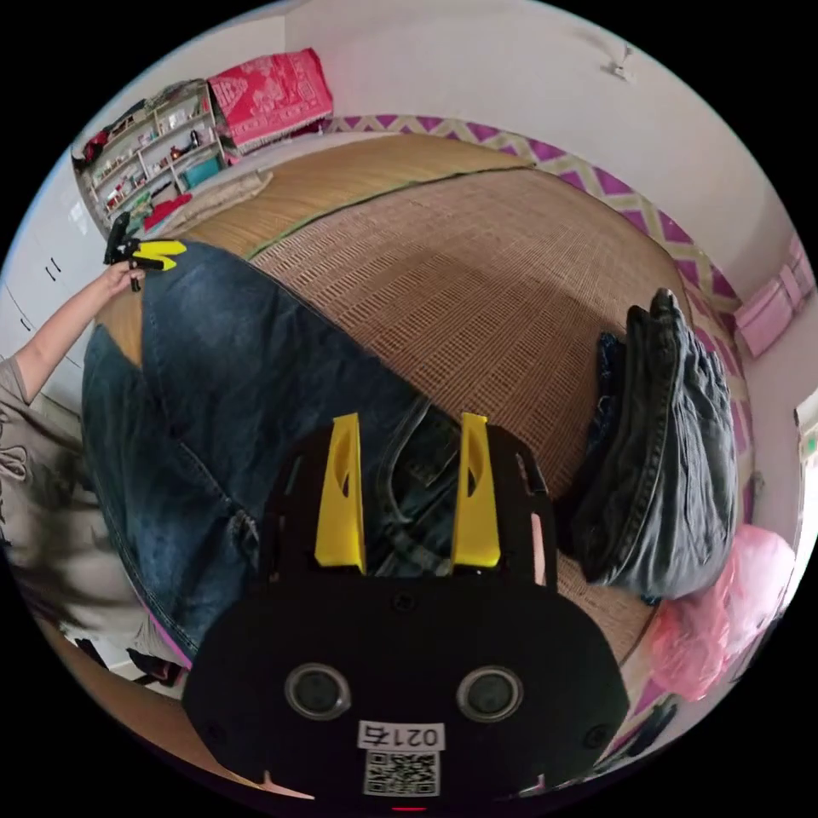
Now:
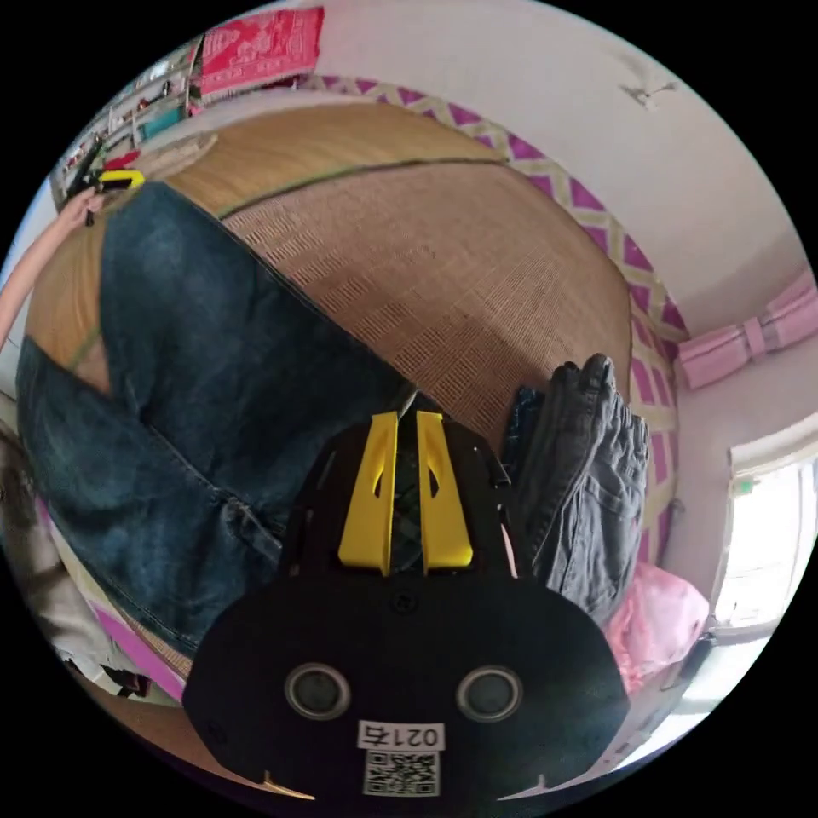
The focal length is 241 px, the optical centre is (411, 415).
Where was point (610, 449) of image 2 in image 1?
[695, 373]
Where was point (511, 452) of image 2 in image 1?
[607, 386]
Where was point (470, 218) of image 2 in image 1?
[519, 211]
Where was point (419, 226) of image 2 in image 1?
[478, 219]
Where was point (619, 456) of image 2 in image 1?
[705, 382]
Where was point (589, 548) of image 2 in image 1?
[700, 472]
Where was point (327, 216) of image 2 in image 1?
[399, 217]
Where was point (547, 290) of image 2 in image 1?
[602, 264]
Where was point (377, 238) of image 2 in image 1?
[446, 229]
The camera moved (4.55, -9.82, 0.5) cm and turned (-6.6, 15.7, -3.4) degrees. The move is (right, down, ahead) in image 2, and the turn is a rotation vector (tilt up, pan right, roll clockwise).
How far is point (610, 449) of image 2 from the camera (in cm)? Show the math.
Same point in image 1: (695, 373)
Lens distortion: too large to triangulate
Depth: about 24.0 cm
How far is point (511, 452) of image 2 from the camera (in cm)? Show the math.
Same point in image 1: (607, 386)
Lens distortion: too large to triangulate
Depth: about 29.4 cm
